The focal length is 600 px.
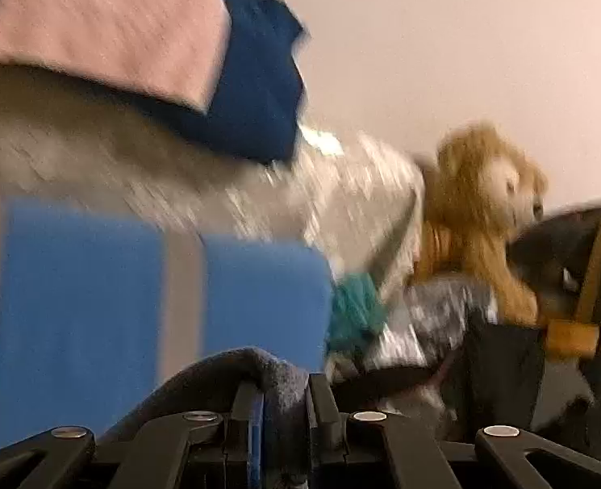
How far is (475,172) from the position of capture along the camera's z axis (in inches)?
35.35

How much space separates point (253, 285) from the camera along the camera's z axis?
63.2 centimetres

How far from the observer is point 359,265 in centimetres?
80.5

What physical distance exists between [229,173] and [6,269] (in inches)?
11.18

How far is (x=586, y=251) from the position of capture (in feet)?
3.15

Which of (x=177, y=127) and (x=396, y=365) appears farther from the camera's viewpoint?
(x=396, y=365)

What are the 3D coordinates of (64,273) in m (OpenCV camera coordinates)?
(-0.214, 0.027, 0.521)

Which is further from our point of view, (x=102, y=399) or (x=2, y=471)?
(x=102, y=399)

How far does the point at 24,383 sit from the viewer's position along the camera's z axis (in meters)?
0.49

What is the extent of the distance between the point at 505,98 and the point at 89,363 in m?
0.75

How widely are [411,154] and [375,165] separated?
0.11 m

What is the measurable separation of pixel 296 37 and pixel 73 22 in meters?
0.28

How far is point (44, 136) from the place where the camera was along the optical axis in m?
0.57

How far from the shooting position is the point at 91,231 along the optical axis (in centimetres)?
55.3

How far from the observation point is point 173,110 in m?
0.56

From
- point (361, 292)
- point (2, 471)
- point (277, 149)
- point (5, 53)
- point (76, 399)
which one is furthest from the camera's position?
point (361, 292)

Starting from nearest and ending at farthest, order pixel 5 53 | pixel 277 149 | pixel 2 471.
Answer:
pixel 2 471, pixel 5 53, pixel 277 149

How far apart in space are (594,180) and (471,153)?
1.267ft

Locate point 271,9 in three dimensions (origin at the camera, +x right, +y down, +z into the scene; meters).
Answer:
(-0.032, -0.270, 0.659)

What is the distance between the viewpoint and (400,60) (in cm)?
82.2

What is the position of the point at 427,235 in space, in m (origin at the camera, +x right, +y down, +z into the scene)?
(0.195, -0.014, 0.919)

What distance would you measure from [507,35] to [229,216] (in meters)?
0.55

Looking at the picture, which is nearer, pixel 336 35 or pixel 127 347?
pixel 127 347
